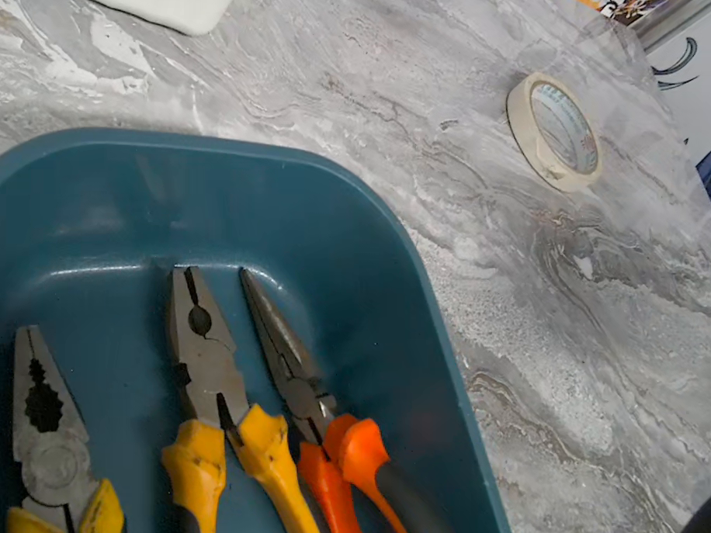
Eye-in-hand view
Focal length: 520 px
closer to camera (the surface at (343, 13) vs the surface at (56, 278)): The surface at (56, 278).
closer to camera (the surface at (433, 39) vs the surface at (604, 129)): The surface at (433, 39).
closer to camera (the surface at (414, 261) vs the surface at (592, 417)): The surface at (414, 261).
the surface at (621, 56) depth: 26.2 inches.
